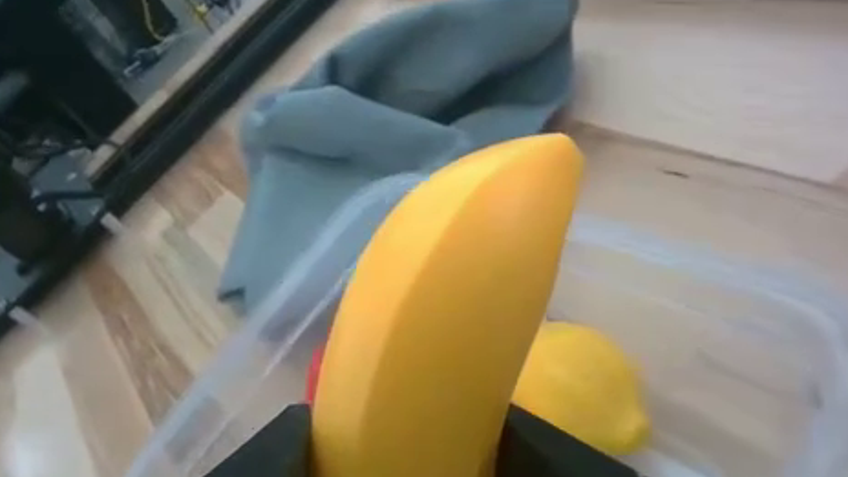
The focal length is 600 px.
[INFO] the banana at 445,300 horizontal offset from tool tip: Right by 0.4 centimetres
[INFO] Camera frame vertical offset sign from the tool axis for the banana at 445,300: Up
